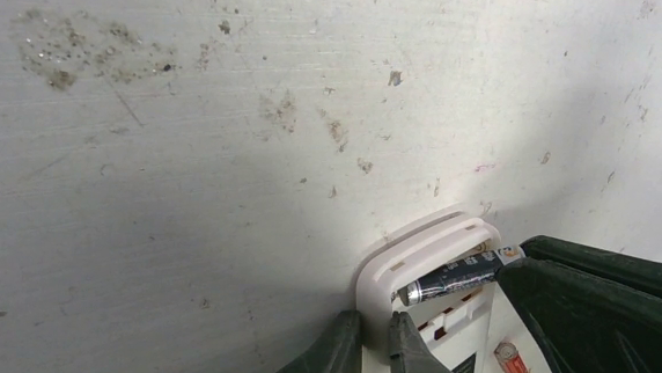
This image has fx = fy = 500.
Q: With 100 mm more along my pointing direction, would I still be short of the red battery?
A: no
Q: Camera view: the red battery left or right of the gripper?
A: right
